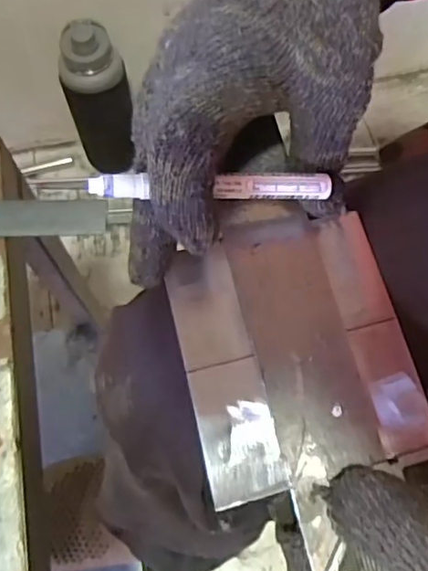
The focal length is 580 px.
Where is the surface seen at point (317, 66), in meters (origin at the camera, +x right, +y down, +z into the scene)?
(0.043, -0.091, 0.230)

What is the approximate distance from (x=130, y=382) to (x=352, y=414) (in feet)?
0.333

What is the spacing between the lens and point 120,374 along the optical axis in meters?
0.281

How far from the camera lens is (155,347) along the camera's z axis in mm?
271

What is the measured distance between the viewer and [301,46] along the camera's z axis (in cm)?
22.4

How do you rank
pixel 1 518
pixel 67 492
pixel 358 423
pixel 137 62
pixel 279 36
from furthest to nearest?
pixel 137 62 → pixel 67 492 → pixel 1 518 → pixel 358 423 → pixel 279 36

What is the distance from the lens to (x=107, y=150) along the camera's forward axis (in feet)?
3.294

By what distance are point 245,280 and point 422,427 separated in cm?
10.0

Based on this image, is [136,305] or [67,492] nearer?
[136,305]

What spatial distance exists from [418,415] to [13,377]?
0.217 metres

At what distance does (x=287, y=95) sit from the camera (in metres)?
0.236

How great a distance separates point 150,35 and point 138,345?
28.43 inches

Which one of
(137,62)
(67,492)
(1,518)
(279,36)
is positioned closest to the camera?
(279,36)

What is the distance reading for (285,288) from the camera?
10.55 inches

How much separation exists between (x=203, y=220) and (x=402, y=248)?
0.110 m

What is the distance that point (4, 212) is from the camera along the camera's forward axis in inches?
14.34

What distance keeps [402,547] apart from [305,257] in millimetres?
123

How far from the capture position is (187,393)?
25.6 cm

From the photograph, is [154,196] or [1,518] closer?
[154,196]

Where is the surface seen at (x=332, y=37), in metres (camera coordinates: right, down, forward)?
(0.049, -0.102, 0.228)

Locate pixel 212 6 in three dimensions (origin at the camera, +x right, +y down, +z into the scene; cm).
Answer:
(-0.1, -11.8, 23.5)

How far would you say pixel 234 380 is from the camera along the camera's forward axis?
25.6cm

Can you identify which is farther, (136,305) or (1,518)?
(1,518)
